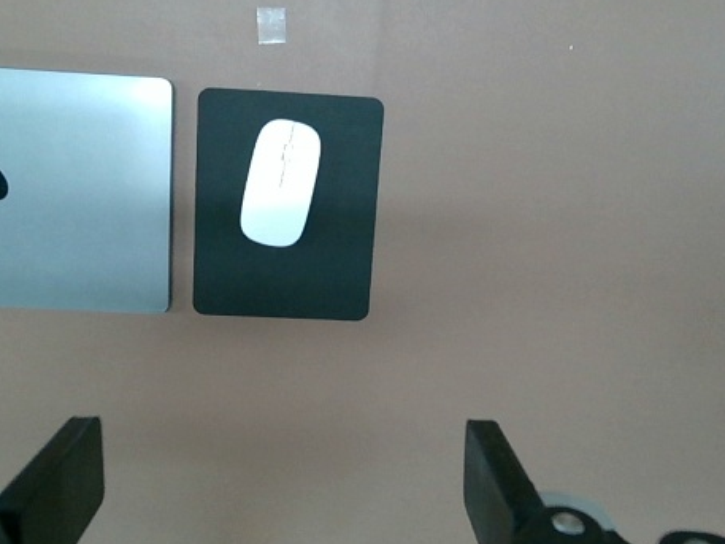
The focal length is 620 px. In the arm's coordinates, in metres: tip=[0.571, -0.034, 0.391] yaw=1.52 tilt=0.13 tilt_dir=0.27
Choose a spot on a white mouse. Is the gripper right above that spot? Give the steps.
White mouse: at (284, 156)
Going straight down, the gripper lands at: (294, 185)
Gap right in the image: about -0.007 m
Gap up in the image: about 0.026 m
Image right, in the arm's axes = (cos(yaw), sin(yaw)) = (cos(1.52), sin(1.52)) = (0.051, 0.999)
Image up, in the arm's axes = (-sin(yaw), cos(yaw)) = (-0.999, 0.051)
Move = gap right * image right + gap up * image up = -0.007 * (0.051, 0.999) + 0.026 * (-0.999, 0.051) = (-0.026, -0.006) m
Target = tip + move = (0.571, -0.034) + (-0.026, -0.006) = (0.545, -0.040) m
Distance to move = sqrt((-0.026)^2 + (-0.006)^2) = 0.027 m
Lined up (within 0.02 m)? 0.027 >= 0.02, so no
